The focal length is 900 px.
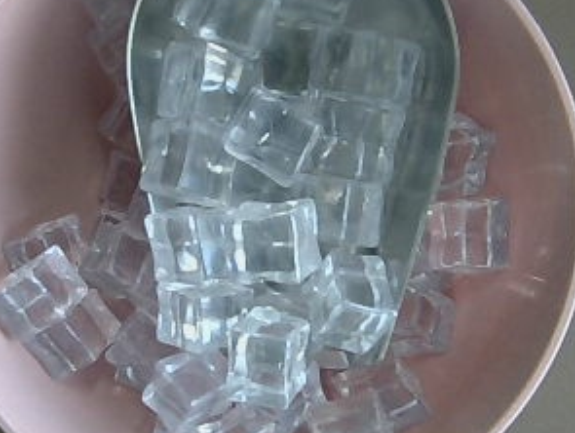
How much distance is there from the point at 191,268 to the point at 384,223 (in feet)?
0.200

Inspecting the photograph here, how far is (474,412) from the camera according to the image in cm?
28.1

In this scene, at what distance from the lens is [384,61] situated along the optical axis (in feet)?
0.905

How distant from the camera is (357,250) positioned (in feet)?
0.916

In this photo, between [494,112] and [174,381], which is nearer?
[174,381]

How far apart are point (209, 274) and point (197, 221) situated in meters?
0.017

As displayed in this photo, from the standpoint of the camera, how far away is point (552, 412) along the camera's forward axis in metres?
0.364

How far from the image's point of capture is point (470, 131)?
31.4 centimetres

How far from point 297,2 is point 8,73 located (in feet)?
0.311

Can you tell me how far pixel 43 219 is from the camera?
32.7 centimetres

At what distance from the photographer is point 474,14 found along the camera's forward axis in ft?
0.927

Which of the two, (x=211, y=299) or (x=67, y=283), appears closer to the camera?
(x=211, y=299)

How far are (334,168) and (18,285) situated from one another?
11.0cm

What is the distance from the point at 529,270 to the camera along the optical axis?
295mm

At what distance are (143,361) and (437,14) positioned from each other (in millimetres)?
142

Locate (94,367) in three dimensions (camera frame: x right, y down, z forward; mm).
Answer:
(-69, 54, 316)

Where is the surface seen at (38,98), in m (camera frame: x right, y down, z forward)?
(-0.086, -0.041, 0.307)

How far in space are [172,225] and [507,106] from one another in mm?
114

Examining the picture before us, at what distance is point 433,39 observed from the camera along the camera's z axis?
26.7cm

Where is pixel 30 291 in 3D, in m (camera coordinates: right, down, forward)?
(-0.085, 0.025, 0.290)

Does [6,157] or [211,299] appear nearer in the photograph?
[211,299]
